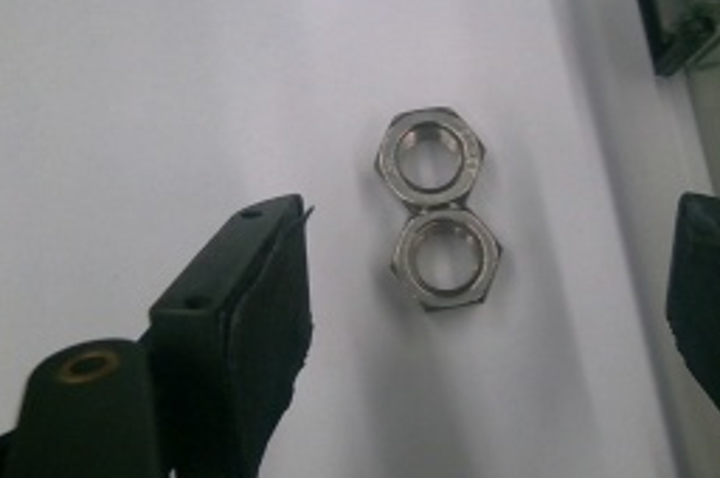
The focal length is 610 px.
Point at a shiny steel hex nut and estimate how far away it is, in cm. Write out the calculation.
Location: (451, 220)
Endpoints: (409, 220), (484, 296)
Size in the image = √((484 − 409)² + (296 − 220)²) = 107 px
Physical size ≈ 2.2 cm
Depth = focal length × physical size / size in the image = 610 × 2.2 / 107 = 12.5 cm
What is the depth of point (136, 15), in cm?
14.5
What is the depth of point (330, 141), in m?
0.14
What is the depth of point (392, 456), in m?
0.13
